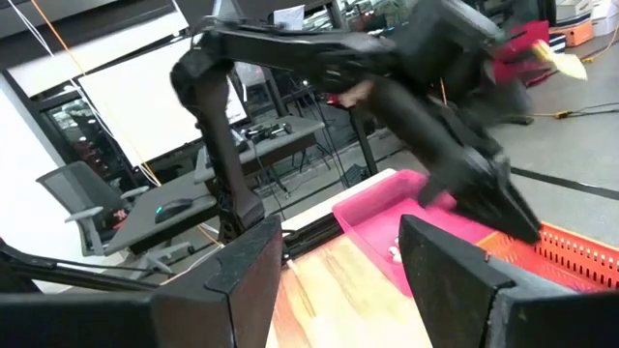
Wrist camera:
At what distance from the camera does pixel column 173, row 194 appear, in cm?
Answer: 119.3 centimeters.
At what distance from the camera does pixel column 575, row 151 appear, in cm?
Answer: 210.0 centimeters.
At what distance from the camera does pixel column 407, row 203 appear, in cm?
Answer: 66.4 centimeters.
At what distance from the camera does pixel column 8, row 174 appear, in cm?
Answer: 251.4 centimeters.
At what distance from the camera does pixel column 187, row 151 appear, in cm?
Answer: 306.8 centimeters.
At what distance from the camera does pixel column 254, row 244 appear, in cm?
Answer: 7.9 centimeters.
